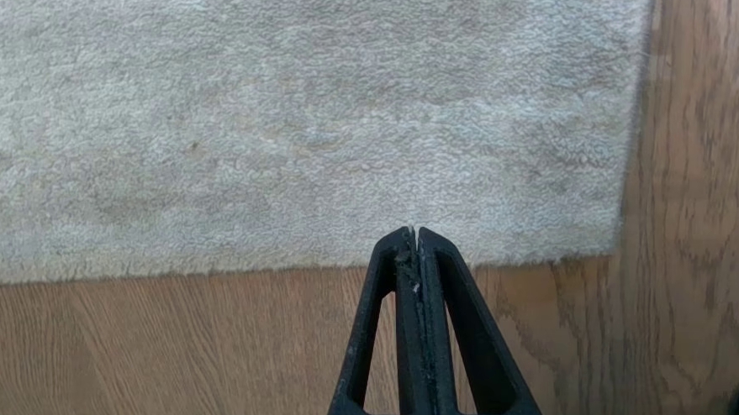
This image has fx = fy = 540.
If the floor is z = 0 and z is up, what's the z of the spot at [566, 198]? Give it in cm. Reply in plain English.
Its height is 2 centimetres.

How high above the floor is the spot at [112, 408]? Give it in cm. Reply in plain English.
Its height is 0 centimetres.

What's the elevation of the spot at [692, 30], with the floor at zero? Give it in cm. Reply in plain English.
Its height is 0 centimetres.

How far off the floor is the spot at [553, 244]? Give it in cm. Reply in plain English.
It's 2 centimetres up.

